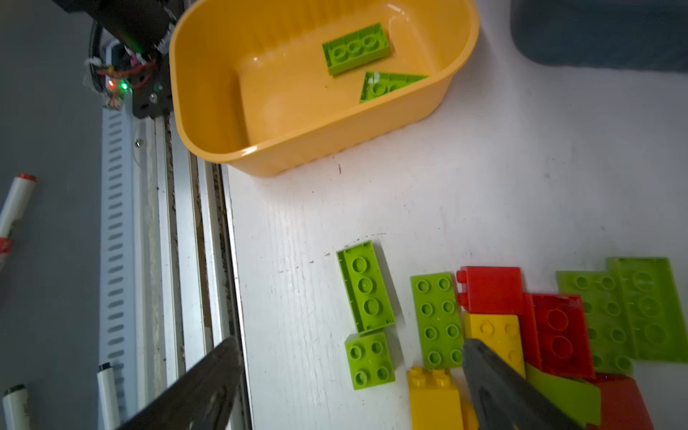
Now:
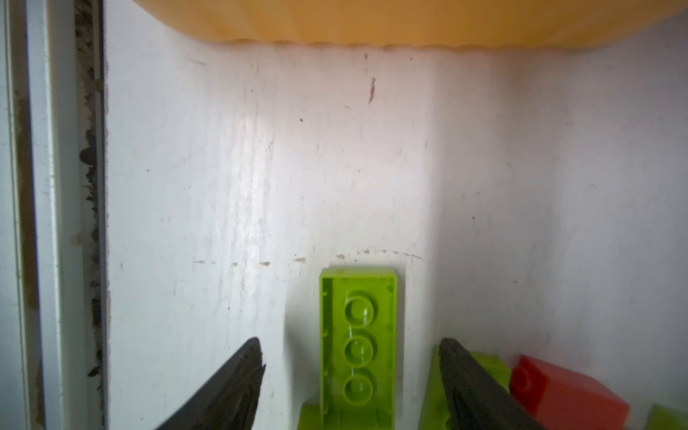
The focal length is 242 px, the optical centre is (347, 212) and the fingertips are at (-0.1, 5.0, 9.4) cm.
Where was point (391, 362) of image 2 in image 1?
[383, 286]
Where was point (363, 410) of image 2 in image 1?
[377, 317]
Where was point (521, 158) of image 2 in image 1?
[416, 171]
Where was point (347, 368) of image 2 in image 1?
[362, 296]
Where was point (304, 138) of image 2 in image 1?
[316, 198]
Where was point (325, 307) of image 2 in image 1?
[343, 267]
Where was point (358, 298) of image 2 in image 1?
[357, 257]
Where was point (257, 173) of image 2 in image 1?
[299, 221]
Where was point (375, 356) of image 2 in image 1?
[375, 286]
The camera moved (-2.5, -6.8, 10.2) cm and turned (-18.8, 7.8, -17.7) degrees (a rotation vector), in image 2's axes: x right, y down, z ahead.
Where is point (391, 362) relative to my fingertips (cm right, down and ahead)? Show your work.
In image 1: (383, 286)
Lens distortion: small
With the camera's turn undone = (383, 286) rotated by (18.8, -7.8, 17.7) degrees = (338, 207)
Shift in y = 207 - 362 = -155 px
Pixels from centre = 207 - 212 = -5 px
Depth = (focal length * move down - pixels from centre * move ahead) / shift = (242 * (-6.8) - (-5) * 10.2) / (-155) = (-1645.6 - (-51)) / (-155) = -1594.6 / (-155) = 10.3 cm
Right of the camera ~ 1.8 cm
Down from the camera ~ 6.0 cm
Offset = (right, down, depth) - fingertips = (1.8, 6.0, 10.3) - (-0.1, 5.0, 9.4) = (1.9, 1.0, 0.9) cm
Would the fingertips close on that exact spot? maybe
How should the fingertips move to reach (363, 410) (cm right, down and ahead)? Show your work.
In image 1: (377, 317)
Lens distortion: small
With the camera's turn undone = (377, 317) rotated by (18.8, -7.8, 17.7) degrees = (324, 232)
Shift in y = 232 - 410 = -178 px
Pixels from centre = 232 - 212 = 20 px
Depth = (focal length * move down - pixels from centre * move ahead) / shift = (242 * (-6.8) - 20 * 10.2) / (-178) = (-1645.6 - 204) / (-178) = -1849.6 / (-178) = 10.4 cm
Right of the camera ~ 0.6 cm
Down from the camera ~ 8.0 cm
Offset = (right, down, depth) - fingertips = (0.6, 8.0, 10.4) - (-0.1, 5.0, 9.4) = (0.7, 3.0, 1.0) cm
Would the fingertips close on that exact spot? no
